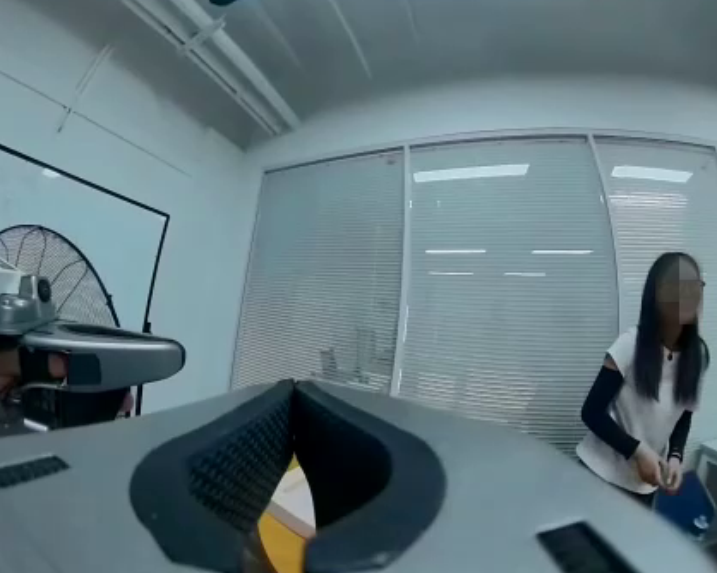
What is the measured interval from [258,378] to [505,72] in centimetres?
269.7

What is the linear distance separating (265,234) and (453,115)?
1529 mm

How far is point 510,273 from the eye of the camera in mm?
1342

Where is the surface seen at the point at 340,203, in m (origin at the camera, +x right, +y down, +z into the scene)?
(-0.104, -0.535, 1.621)

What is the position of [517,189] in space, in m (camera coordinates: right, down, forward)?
(0.917, -0.506, 1.356)

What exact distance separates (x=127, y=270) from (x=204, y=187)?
2.801 feet

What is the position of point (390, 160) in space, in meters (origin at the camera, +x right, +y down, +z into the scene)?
(0.230, -0.795, 1.565)

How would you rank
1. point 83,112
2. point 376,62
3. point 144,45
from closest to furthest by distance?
point 83,112 < point 144,45 < point 376,62

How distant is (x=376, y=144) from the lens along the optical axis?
157.6 cm

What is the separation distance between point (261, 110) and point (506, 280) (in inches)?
78.10

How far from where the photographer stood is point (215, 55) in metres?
1.090

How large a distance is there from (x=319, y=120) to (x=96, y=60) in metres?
1.656

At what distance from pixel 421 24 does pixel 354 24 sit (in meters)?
0.531

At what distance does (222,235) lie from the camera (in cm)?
179.2

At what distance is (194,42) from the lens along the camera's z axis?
0.910 m

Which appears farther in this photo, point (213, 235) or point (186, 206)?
point (213, 235)

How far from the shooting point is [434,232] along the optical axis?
57.50 inches

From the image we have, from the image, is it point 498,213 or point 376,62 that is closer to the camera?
point 498,213

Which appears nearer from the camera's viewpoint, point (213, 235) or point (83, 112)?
point (83, 112)

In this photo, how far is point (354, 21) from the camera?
139.0 centimetres

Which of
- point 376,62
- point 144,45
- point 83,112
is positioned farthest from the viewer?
point 376,62

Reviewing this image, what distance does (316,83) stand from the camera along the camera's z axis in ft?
5.863

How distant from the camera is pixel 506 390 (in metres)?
1.286
